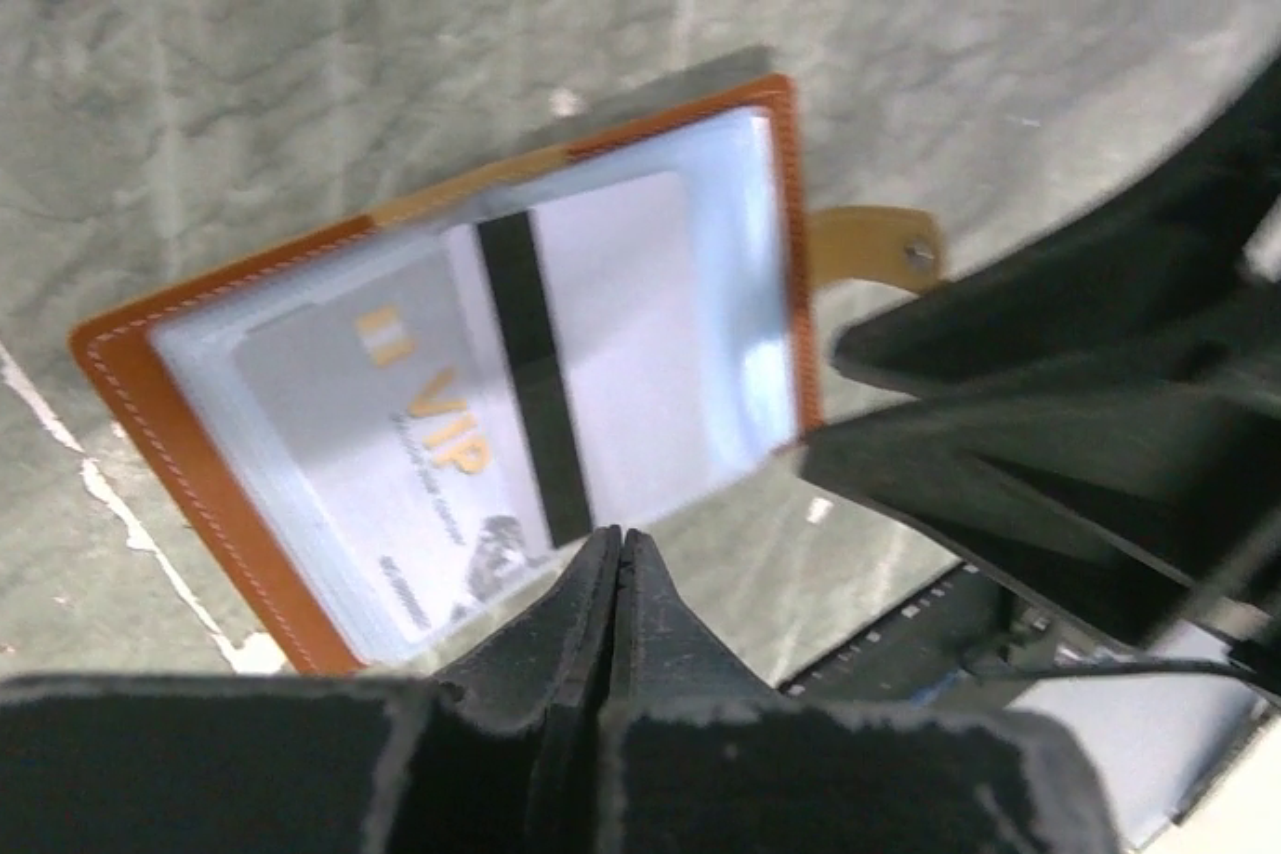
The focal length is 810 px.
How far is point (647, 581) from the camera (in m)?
0.113
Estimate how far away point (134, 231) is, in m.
0.143
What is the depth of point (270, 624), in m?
0.182
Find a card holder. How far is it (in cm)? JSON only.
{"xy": [493, 371], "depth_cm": 17.4}
